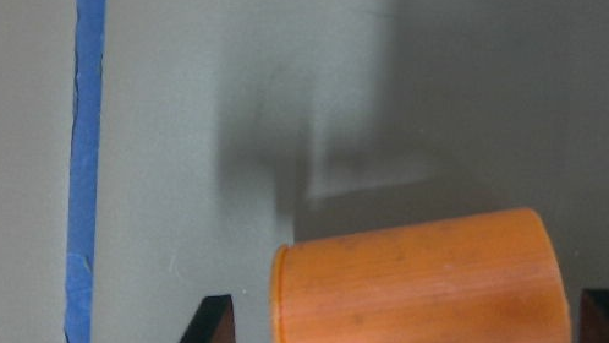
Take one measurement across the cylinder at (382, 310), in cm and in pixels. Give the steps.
Actual size ~ 8.0 cm
Endpoints: (273, 326), (562, 284)
Size in pixels = sqrt((562 - 273)**2 + (326 - 284)**2) = 292 px
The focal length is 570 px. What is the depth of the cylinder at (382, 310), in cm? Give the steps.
Depth = focal length * actual size / size in pixels = 570 * 8.0 / 292 = 15.6 cm
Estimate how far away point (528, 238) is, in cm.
16.3
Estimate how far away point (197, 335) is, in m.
0.125
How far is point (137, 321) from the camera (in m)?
0.201
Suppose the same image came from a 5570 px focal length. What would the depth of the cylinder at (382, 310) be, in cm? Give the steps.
Depth = focal length * actual size / size in pixels = 5570 * 8.0 / 292 = 152.6 cm
